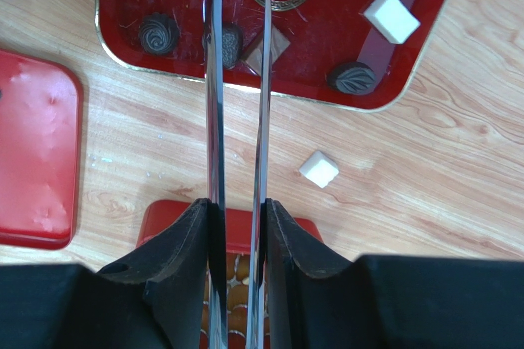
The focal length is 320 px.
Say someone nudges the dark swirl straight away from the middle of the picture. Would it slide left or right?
left
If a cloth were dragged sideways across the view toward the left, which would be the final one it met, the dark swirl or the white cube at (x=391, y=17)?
the dark swirl
